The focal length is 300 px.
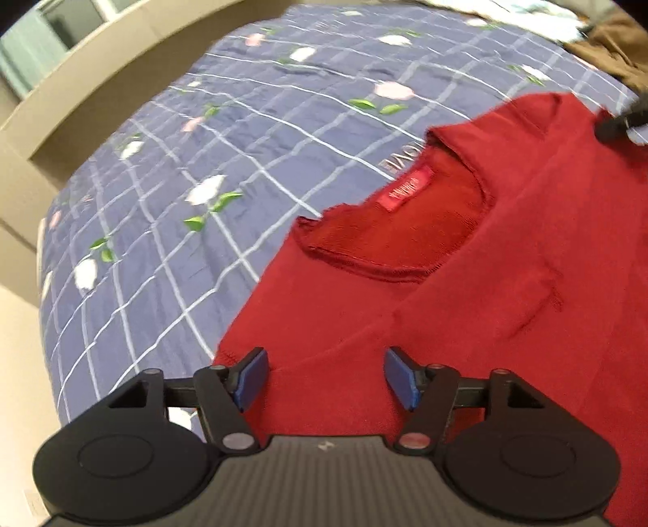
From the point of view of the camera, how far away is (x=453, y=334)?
0.491 ft

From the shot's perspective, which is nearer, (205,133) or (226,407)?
(226,407)

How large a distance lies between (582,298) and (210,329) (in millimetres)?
257

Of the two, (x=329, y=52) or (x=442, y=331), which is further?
(x=329, y=52)

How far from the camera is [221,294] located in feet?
0.728

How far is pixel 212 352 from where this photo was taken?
0.660ft

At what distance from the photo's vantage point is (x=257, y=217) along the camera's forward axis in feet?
0.821

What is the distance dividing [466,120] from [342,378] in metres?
0.280

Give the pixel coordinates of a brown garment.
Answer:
[615, 48]

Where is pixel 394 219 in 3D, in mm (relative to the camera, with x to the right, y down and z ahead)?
(48, -45, 210)

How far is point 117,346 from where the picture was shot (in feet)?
0.737

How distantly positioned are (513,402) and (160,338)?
240mm

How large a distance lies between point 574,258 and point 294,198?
0.224 meters

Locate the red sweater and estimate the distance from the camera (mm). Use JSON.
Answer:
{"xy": [506, 283], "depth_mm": 153}

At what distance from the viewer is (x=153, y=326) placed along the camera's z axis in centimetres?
22.5

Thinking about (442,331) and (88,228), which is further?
(88,228)

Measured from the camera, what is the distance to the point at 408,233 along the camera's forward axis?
7.93 inches

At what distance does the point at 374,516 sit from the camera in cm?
3.9

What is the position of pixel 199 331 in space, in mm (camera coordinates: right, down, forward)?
(-97, 38, 211)
